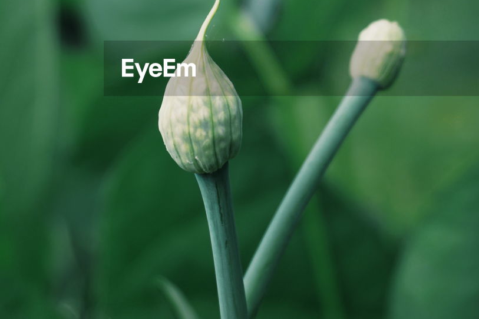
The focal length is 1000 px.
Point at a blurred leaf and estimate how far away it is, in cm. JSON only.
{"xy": [182, 242], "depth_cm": 42.3}
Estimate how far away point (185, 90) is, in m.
0.245
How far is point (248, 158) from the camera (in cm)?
43.3
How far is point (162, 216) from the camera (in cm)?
42.3
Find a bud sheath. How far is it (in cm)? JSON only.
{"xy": [201, 112], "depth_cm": 24.4}
